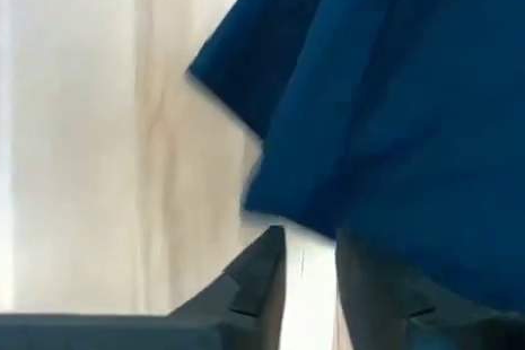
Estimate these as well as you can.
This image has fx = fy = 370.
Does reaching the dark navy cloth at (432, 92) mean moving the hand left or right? I'm going with right.
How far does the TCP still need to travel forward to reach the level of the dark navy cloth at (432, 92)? About 5.0 cm along the axis.
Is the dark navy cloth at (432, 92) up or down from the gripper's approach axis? Move the gripper up.
